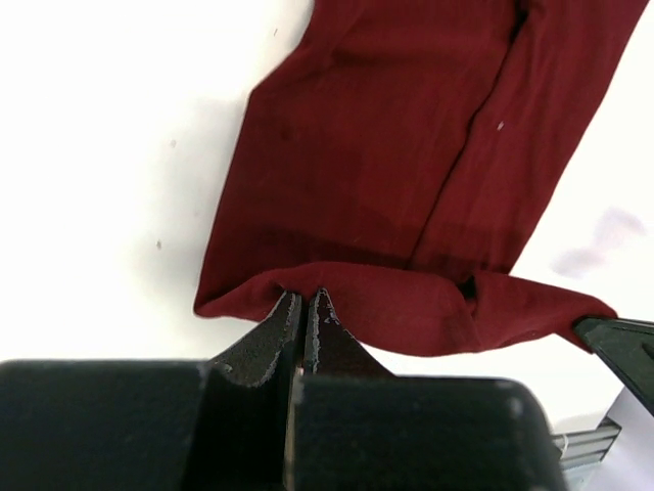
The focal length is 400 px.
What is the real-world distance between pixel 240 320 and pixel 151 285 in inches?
2.22

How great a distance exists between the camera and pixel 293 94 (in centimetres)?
19.4

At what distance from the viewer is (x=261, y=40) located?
0.182m

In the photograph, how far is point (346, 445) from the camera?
30 mm

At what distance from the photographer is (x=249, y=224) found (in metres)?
0.213

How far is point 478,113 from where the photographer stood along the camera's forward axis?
9.64 inches

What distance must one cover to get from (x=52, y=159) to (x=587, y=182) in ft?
1.260

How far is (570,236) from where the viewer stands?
1.196 ft

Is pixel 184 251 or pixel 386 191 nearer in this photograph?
pixel 184 251

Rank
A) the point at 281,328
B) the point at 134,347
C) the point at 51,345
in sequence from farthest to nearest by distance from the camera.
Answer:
the point at 134,347 → the point at 51,345 → the point at 281,328

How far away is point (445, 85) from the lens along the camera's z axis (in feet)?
0.744

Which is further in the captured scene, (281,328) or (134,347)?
(134,347)

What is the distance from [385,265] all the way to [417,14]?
0.143 meters

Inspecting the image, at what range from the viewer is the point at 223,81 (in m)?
0.182

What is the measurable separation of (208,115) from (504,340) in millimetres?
204

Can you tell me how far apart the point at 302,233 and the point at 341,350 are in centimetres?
14.4

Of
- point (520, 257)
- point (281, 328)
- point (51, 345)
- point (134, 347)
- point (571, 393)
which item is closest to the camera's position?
point (281, 328)

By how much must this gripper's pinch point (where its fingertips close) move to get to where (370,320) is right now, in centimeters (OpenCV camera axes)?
(2.5, 1.3, 2.3)

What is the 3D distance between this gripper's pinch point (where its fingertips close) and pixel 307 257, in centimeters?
8.7

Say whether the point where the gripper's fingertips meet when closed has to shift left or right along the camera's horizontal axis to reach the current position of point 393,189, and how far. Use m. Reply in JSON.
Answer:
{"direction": "right", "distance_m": 0.047}

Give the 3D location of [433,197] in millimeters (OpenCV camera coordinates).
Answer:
(70, -32, 257)

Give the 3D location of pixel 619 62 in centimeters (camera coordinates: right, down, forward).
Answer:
(22.4, -14.1, 30.1)

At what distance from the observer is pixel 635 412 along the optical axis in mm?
643

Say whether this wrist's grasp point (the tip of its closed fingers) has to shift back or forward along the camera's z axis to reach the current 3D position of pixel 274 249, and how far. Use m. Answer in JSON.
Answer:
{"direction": "forward", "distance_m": 0.075}

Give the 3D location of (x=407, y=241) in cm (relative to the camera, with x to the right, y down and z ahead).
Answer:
(5.3, -0.4, 26.1)

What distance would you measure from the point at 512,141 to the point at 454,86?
0.069 m
